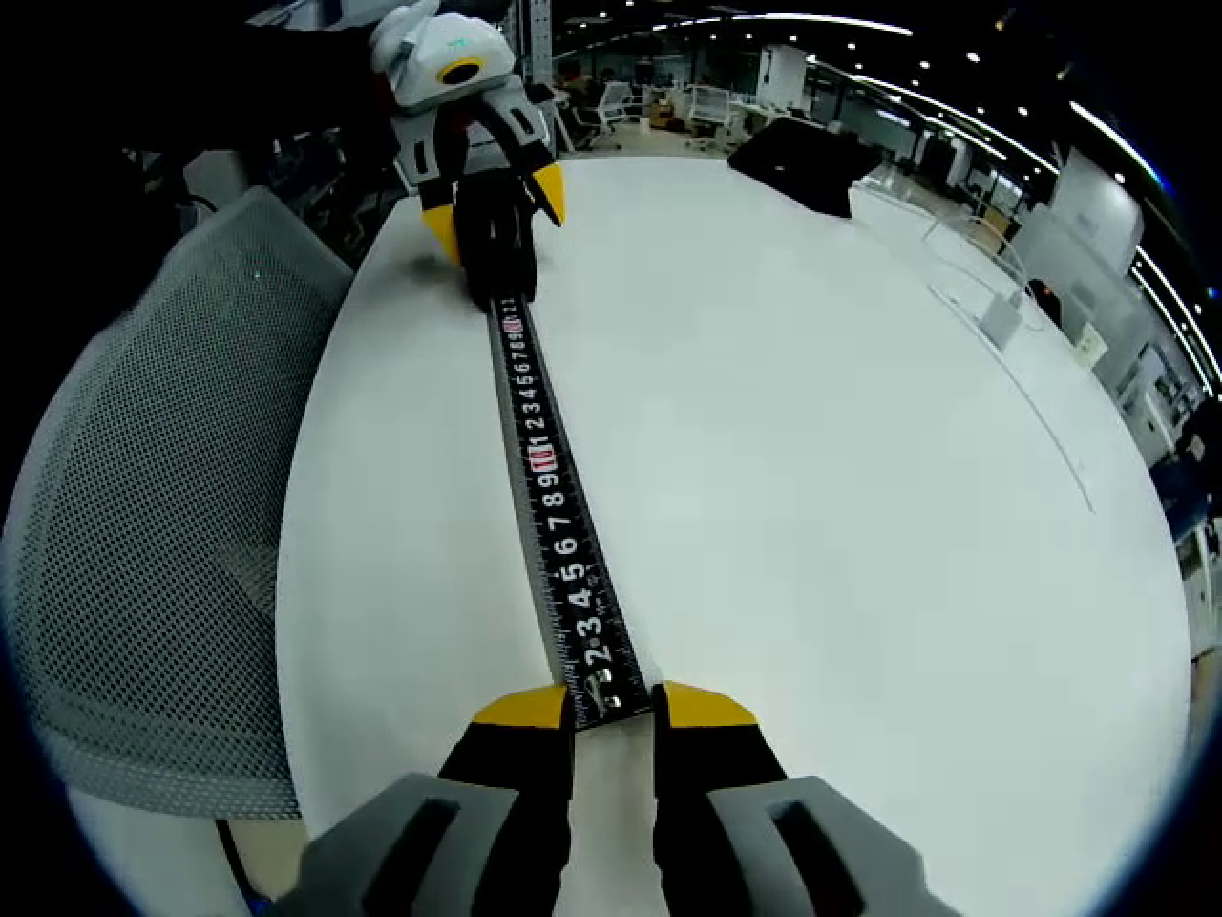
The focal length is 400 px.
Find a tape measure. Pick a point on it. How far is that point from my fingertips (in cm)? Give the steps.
Where the fingertips would meet: at (626, 671), depth ≈ 12.5 cm
Tape measure: at (592, 658), depth ≈ 11.8 cm
Ahead = object depth − fingertip depth = 11.8 − 12.5 = -0.7 cm
Right of the fingertips ≈ -1.1 cm
Down from the fingertips ≈ -0.8 cm
Straight-line distance = √(ahead² + right² + down²) = √((-0.7)² + (-1.1)² + (-0.8)²) = 1.5 cm
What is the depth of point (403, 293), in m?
0.257
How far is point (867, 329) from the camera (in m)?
0.246
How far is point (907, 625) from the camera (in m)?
0.137
